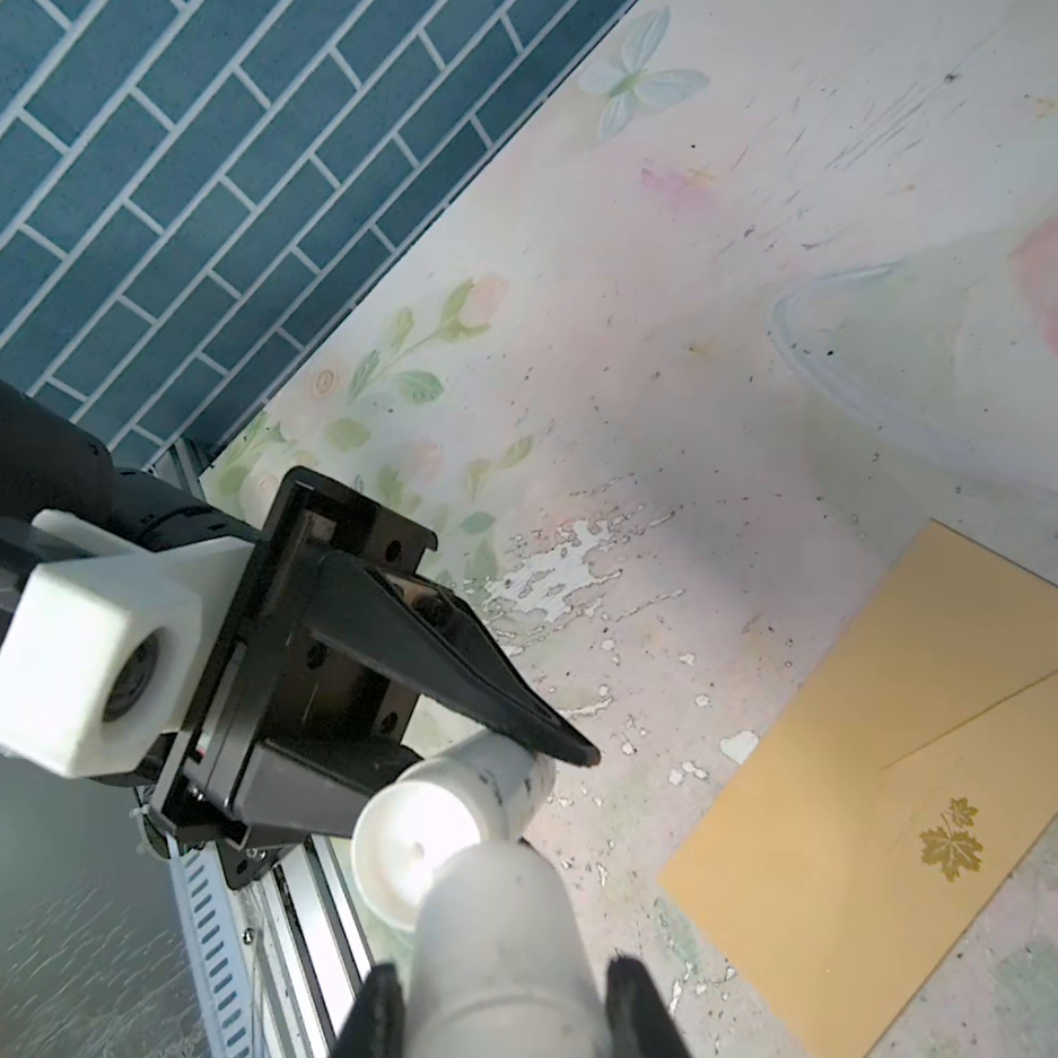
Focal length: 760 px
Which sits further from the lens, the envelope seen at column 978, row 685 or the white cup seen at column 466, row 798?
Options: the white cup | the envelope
the envelope
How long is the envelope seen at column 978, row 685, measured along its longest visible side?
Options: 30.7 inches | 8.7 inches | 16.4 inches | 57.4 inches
8.7 inches
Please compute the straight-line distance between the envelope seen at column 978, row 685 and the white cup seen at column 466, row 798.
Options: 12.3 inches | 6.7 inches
12.3 inches
